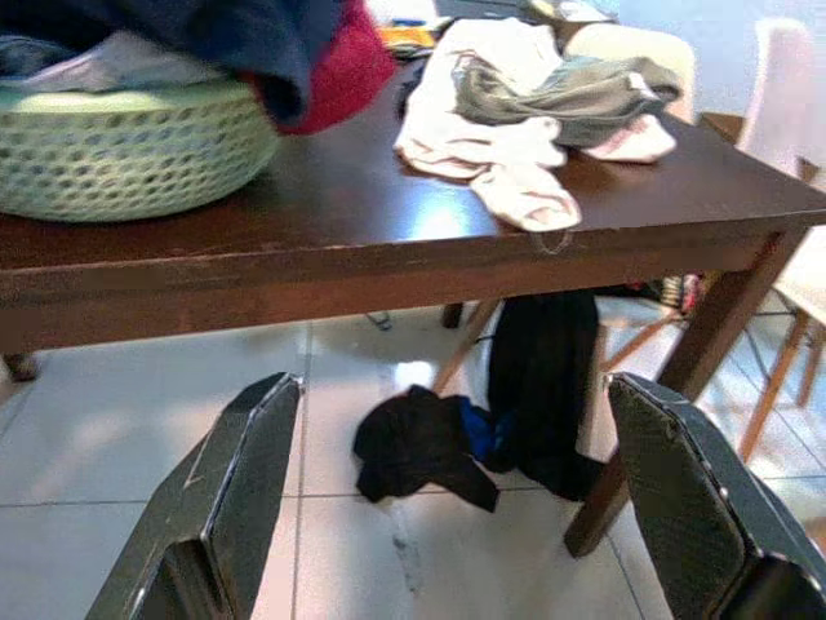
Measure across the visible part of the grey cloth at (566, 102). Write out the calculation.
Physical span ~ 21.7 cm
Opposite edges: (457, 101), (667, 103)
Span in the image = sqrt((667 - 457)**2 + (103 - 101)**2) = 210 px
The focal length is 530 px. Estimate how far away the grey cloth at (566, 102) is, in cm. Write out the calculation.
Distance from the camera = focal length * physical span / span in the image = 530 * 21.7 / 210 = 54.8 cm
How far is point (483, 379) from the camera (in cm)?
130.8
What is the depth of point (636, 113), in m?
0.518
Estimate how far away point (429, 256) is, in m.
0.372
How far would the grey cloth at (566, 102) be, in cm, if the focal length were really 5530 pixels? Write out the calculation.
Distance from the camera = focal length * physical span / span in the image = 5530 * 21.7 / 210 = 571.4 cm
